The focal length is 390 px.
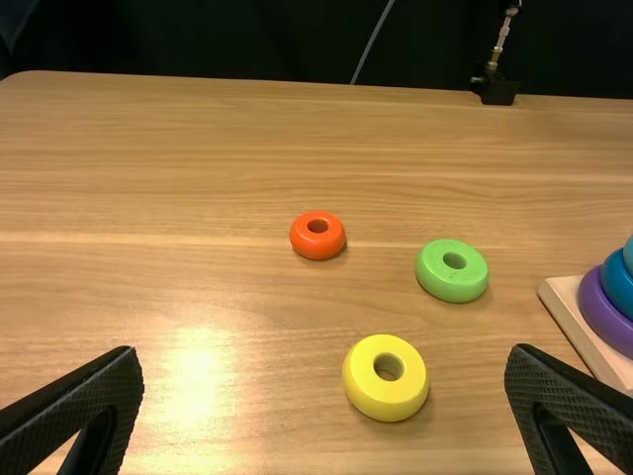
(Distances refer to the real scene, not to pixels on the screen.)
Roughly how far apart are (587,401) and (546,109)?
612 mm

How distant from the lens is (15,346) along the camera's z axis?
0.755 ft

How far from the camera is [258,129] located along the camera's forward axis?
0.457m

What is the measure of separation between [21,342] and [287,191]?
0.228 meters

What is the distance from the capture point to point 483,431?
0.688ft

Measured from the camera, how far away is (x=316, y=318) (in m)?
0.260

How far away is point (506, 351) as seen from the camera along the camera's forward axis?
0.817ft

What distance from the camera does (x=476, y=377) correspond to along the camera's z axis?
0.768 ft

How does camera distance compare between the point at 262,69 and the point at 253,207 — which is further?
the point at 262,69

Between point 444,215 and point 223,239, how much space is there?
19.8 centimetres

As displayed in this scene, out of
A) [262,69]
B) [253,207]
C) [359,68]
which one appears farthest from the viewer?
[262,69]

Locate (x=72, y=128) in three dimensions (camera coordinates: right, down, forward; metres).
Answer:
(-0.280, -0.122, 0.434)

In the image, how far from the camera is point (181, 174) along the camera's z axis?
0.376 m

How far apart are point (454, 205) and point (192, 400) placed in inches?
10.95

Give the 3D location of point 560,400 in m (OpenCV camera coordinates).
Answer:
(0.041, 0.028, 0.065)

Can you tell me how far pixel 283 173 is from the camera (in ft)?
1.276

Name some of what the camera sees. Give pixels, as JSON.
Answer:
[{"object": "yellow ring", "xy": [386, 378]}]
